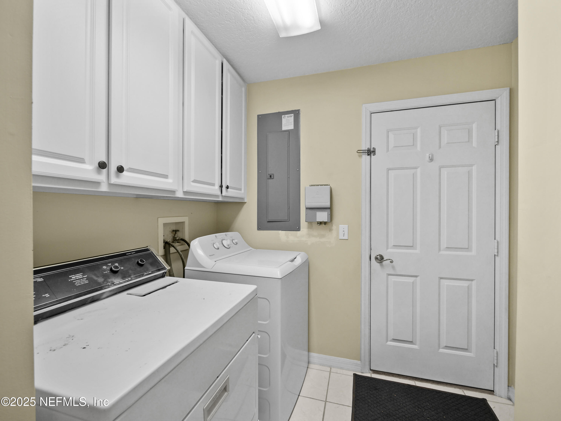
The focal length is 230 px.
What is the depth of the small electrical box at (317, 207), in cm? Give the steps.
Edges: (318, 184), (318, 225)
True size ≈ 32.5 cm
Apparent size = 225 - 184 = 41 px
Depth = focal length * true size / apparent size = 230 * 32.5 / 41 = 182.3 cm
